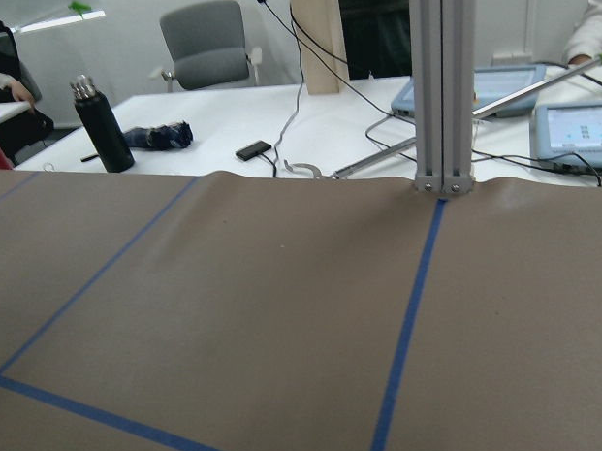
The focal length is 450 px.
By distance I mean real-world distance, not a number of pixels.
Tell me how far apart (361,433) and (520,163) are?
55.1cm

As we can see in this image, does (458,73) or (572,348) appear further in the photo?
(458,73)

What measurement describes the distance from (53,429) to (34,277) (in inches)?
8.22

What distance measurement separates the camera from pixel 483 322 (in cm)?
36.6

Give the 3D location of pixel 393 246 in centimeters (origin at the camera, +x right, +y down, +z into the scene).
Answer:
(9.1, 2.1, 44.4)

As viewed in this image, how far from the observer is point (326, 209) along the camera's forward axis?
50.4 cm

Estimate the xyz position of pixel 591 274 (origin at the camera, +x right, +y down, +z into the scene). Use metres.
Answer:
(0.247, 0.042, 0.379)

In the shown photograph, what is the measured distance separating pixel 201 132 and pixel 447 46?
2.345ft

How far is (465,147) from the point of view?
1.618 feet

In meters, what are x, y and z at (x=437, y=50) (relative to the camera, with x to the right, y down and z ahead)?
(0.137, -0.175, 0.448)

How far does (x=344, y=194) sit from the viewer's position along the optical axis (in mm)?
518

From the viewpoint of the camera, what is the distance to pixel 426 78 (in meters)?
0.468

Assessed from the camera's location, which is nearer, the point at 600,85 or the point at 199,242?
the point at 199,242

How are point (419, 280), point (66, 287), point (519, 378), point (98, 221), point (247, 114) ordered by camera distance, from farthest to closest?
point (247, 114) → point (98, 221) → point (66, 287) → point (419, 280) → point (519, 378)

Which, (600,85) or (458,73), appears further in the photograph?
(600,85)

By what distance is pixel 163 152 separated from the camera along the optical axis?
1.003 meters

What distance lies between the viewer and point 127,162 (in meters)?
0.962

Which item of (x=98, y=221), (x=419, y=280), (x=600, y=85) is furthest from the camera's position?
(x=600, y=85)

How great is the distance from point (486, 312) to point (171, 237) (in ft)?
1.130

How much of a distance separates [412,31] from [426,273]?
241 millimetres

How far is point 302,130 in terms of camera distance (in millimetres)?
967

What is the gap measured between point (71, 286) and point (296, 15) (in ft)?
2.673

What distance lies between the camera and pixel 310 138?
36.94 inches
